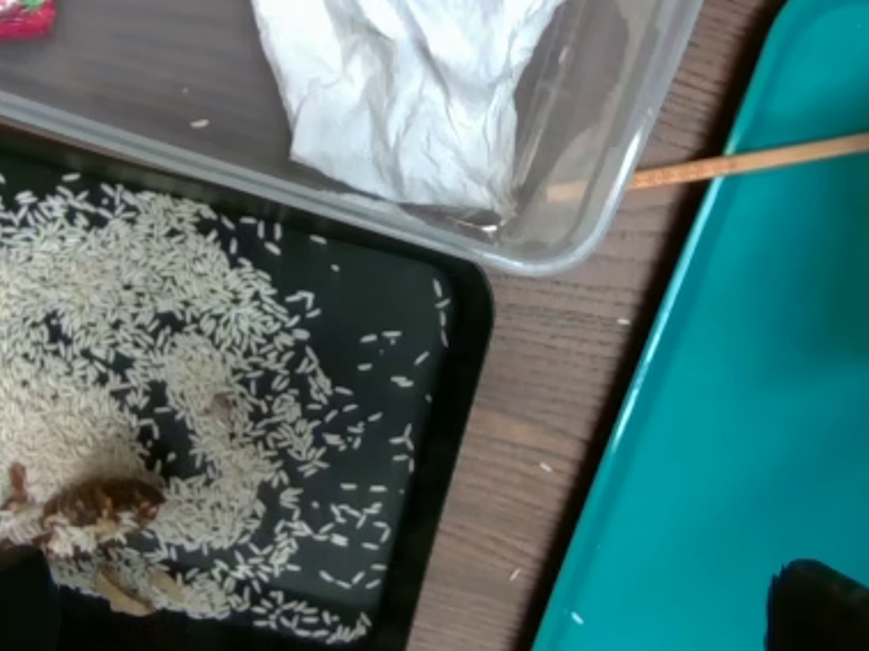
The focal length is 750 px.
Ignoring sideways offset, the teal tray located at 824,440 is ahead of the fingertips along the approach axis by 18.7 cm.
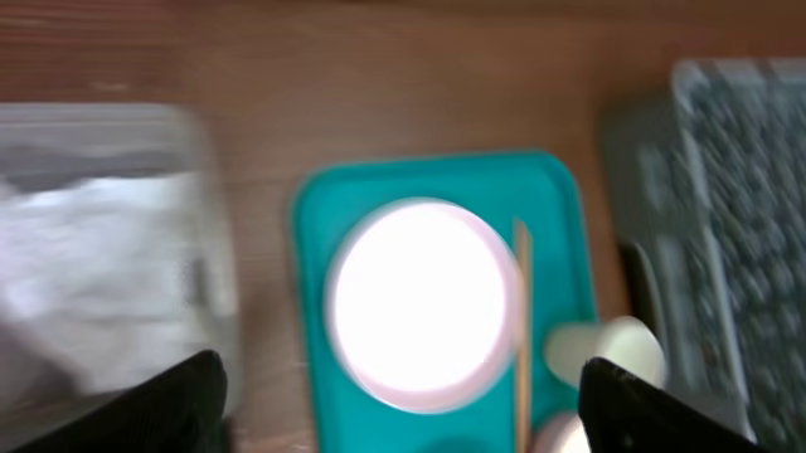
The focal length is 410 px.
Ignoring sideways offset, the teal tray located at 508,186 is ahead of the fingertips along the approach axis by 33.6 cm.
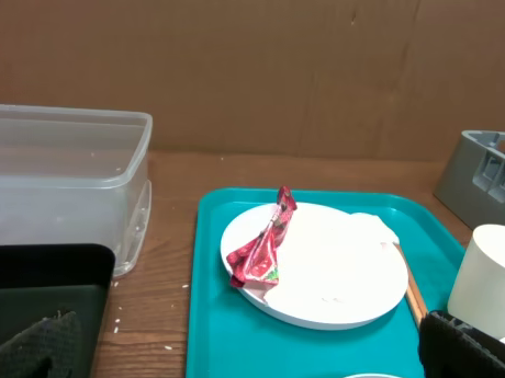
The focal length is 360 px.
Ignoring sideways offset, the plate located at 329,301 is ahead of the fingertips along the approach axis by 18.3 cm.
